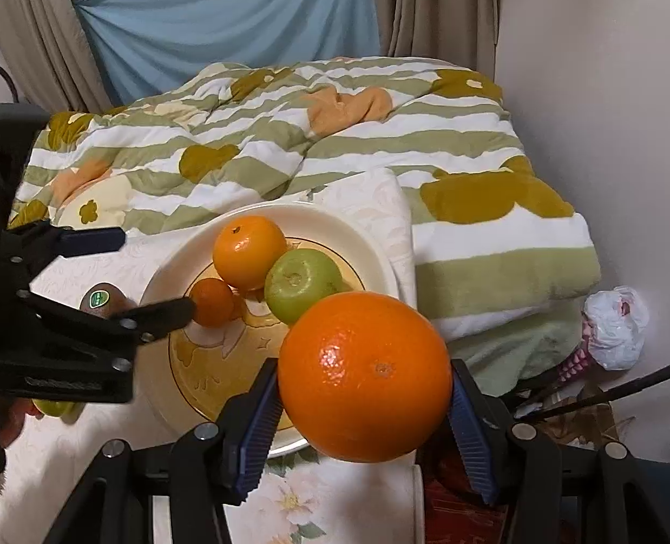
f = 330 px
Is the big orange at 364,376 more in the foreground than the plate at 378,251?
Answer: yep
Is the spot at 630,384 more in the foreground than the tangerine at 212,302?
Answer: nope
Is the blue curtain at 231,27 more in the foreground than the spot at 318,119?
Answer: nope
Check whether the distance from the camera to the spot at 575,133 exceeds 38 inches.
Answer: nope
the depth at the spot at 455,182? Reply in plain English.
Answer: In camera coordinates, the spot at 455,182 has a depth of 0.460 meters.
